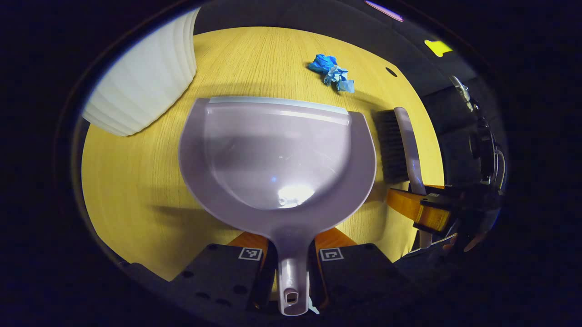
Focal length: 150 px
What is the depth value of the pale lilac dustpan at 277,150 in centimeters? Answer in a sentence.
Answer:
The pale lilac dustpan at 277,150 is at a depth of 15.8 centimeters.
Find the distance between pixel 264,140 and the camera. [centimeters] Answer in a sentence.
Answer:
Pixel 264,140 is at a depth of 15.6 centimeters.
Range to pixel 315,151 in centimeters? Answer in a sentence.
Answer:
In camera coordinates, pixel 315,151 has a depth of 16.5 centimeters.
In terms of depth, which comes first from the camera: pixel 319,172 or pixel 182,141? Answer in a sentence.
Answer:
Between pixel 319,172 and pixel 182,141, the one more in the foreground is pixel 182,141.
Estimate the distance between the camera and pixel 325,179. [centimeters] Answer in a sentence.
Answer:
The distance from the camera to pixel 325,179 is 16.1 centimeters.
